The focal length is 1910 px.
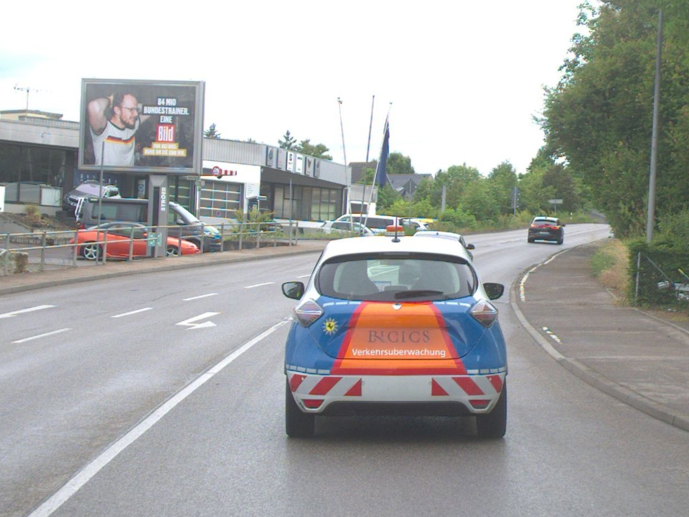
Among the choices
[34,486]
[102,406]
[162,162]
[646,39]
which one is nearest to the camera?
[34,486]

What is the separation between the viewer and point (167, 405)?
55.8ft

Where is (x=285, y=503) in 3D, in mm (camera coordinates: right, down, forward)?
(-336, 1401, 11010)

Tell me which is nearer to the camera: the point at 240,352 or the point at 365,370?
the point at 365,370

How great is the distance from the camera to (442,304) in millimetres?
13813

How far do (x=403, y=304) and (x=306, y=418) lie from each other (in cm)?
108

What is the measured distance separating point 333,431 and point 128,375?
6.69m

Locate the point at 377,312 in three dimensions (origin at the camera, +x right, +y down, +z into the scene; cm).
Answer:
(24, 39, 1377)

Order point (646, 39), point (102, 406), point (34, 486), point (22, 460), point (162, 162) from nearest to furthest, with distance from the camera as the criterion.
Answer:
1. point (34, 486)
2. point (22, 460)
3. point (102, 406)
4. point (162, 162)
5. point (646, 39)

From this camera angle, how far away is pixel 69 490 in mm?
11899

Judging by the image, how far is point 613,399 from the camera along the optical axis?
18.1 metres

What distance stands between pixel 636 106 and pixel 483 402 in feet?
170

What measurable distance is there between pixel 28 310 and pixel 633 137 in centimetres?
3603

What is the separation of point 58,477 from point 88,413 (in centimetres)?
379

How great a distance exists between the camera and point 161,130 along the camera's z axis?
58.5 meters

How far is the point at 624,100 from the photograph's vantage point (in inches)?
2603

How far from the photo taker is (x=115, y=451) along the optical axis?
44.9 ft

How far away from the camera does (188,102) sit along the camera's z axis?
58392 mm

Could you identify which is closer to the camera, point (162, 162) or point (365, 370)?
point (365, 370)

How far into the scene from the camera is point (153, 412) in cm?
1651

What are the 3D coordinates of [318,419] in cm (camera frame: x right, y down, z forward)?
(-19, 114, 1373)

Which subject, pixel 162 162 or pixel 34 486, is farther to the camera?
pixel 162 162

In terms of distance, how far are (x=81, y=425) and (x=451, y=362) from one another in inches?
138
